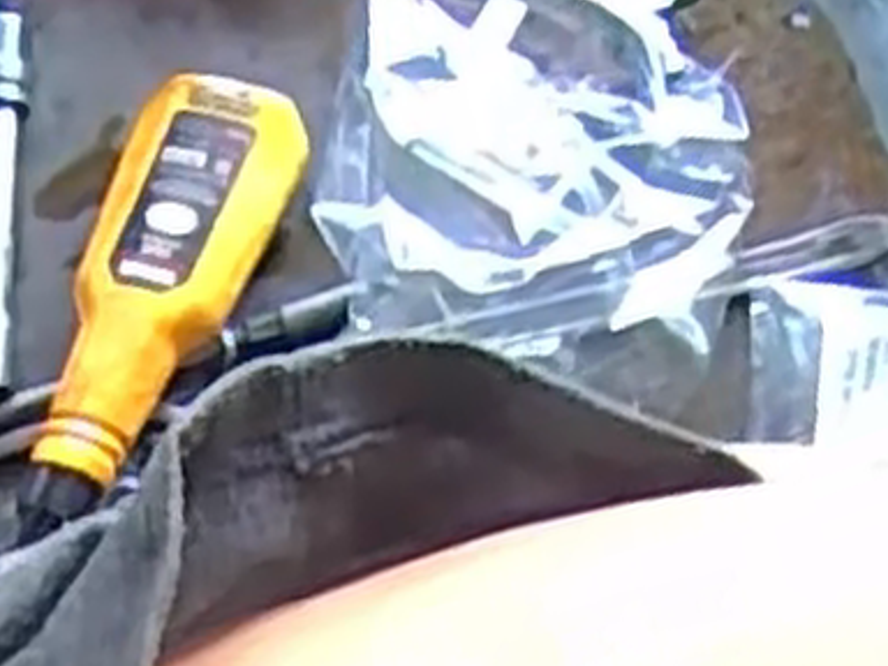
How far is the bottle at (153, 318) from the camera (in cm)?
64.2
